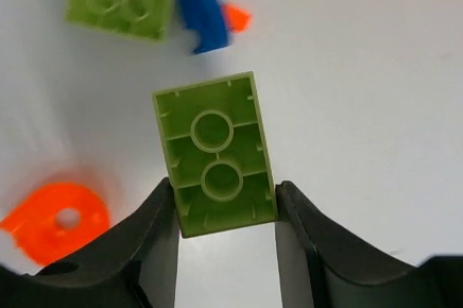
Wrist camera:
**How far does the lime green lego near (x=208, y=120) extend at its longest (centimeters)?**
4.5

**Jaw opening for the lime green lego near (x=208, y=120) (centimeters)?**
3.0

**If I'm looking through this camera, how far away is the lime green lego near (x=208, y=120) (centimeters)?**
12.6

